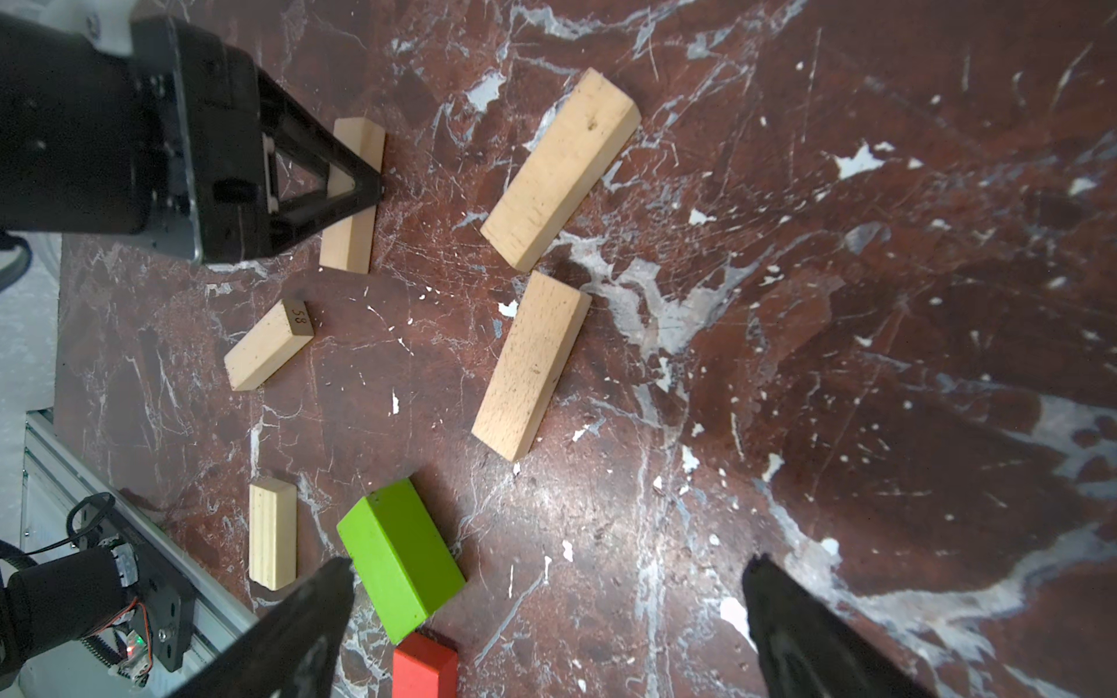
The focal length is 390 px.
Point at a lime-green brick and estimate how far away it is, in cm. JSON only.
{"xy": [409, 573], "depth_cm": 18.4}
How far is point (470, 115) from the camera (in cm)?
19.5
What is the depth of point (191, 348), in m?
0.32
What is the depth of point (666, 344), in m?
0.16
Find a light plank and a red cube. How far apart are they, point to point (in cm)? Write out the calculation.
Light plank: pixel (281, 333), depth: about 24.2 cm
Red cube: pixel (424, 665), depth: about 19.9 cm
Difference in the image plane: about 18.9 cm
Depth difference = 24.2 - 19.9 = 4.3 cm
Straight-line distance = sqrt(difference in the image plane^2 + depth difference^2) = sqrt(18.9^2 + 4.3^2) = 19.4 cm
